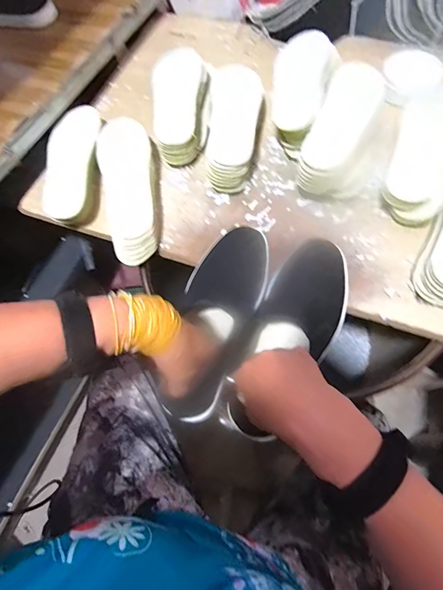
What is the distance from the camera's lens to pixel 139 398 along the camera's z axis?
543 millimetres

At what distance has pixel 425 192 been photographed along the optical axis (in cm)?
49.0

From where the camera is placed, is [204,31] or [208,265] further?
[204,31]

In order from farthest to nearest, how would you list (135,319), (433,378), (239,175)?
(433,378), (239,175), (135,319)

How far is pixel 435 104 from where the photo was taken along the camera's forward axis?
53.7 centimetres

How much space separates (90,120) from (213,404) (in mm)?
516

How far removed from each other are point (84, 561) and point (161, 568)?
0.053m

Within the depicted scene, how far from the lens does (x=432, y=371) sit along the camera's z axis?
3.092ft

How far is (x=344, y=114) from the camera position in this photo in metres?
0.517

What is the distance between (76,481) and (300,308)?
384 millimetres

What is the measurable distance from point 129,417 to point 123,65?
28.71 inches

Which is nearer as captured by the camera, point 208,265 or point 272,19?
point 208,265

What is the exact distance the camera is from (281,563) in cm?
36.8

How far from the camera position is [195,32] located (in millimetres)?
723

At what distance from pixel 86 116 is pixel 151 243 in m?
0.277

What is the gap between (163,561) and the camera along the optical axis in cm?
23.7

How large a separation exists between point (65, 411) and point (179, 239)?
27.36 inches

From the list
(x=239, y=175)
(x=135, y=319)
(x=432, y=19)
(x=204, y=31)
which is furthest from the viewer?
(x=204, y=31)

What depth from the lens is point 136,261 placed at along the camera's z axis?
0.500 meters

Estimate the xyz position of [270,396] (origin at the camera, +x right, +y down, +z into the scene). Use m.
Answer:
(0.038, 0.079, 0.259)

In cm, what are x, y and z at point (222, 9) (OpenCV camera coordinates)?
(0.2, -62.2, 72.2)

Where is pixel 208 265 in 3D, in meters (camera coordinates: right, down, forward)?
(-0.019, -0.043, 0.483)
